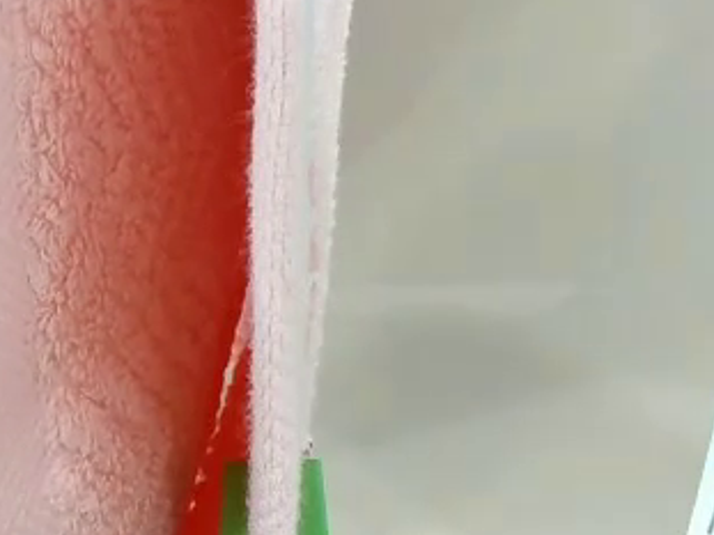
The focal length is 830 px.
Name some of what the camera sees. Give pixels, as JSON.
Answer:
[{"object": "towel", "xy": [79, 67]}]

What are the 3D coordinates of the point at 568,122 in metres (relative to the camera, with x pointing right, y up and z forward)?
(0.124, 0.084, 0.472)

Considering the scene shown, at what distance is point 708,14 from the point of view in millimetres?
449

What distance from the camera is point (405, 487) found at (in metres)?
0.54

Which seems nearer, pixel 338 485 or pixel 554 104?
pixel 554 104

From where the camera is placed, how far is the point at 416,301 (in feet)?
1.66

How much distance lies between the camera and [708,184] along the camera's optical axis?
1.568 feet

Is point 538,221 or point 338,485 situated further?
point 338,485

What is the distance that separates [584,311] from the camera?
19.85 inches

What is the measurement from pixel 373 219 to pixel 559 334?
137 millimetres

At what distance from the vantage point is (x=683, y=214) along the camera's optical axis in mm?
484

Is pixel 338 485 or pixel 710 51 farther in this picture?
pixel 338 485

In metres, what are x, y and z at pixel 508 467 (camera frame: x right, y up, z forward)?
(0.102, -0.131, 0.537)

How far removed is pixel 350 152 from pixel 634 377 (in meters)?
0.23

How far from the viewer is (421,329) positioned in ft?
1.68

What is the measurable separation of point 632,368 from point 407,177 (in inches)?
7.46

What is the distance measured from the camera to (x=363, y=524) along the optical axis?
1.818 ft

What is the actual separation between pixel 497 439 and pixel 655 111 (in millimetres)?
230
